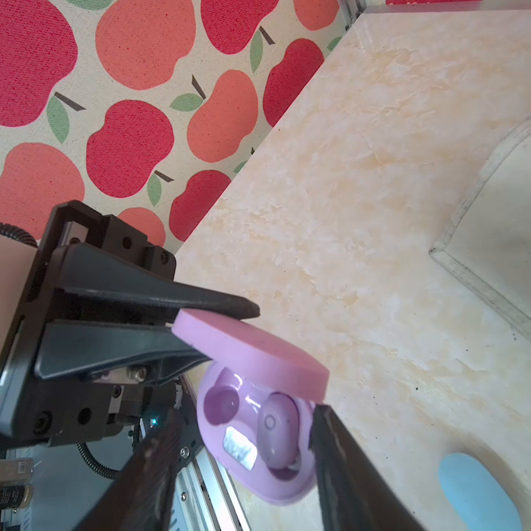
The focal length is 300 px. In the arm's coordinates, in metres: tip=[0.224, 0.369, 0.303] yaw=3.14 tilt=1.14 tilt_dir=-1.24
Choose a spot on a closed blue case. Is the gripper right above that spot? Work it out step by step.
Closed blue case: at (478, 492)
Where the gripper would land: (256, 427)
Offset right in the image: about 0.044 m
Offset up in the image: about -0.028 m
Image right, in the arm's axes = (cos(yaw), sin(yaw)) = (cos(3.14), sin(3.14)) = (-1.000, 0.002)
Image up, in the arm's axes = (-sin(yaw), cos(yaw)) = (-0.002, -1.000)
Move = offset right * image right + offset up * image up = 0.044 * (-1.000, 0.002) + (-0.028) * (-0.002, -1.000) = (-0.044, 0.028) m
New position = tip + move = (0.224, 0.369) + (-0.044, 0.028) = (0.180, 0.397) m
Length of the move = sqrt((-0.044)^2 + 0.028^2) = 0.052 m
Lined up (within 0.02 m)? 0.052 >= 0.02, so no
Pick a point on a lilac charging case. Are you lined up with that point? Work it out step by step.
Lilac charging case: at (248, 463)
Where the gripper would land: (256, 427)
Offset right in the image: about -0.009 m
Offset up in the image: about -0.009 m
Image right, in the arm's axes = (cos(yaw), sin(yaw)) = (cos(3.14), sin(3.14)) = (-1.000, 0.002)
Image up, in the arm's axes = (-sin(yaw), cos(yaw)) = (-0.002, -1.000)
Move = offset right * image right + offset up * image up = -0.009 * (-1.000, 0.002) + (-0.009) * (-0.002, -1.000) = (0.009, 0.009) m
New position = tip + move = (0.224, 0.369) + (0.009, 0.009) = (0.233, 0.378) m
Length of the move = sqrt(0.009^2 + 0.009^2) = 0.013 m
Lined up (within 0.02 m)? 0.013 < 0.02, so yes
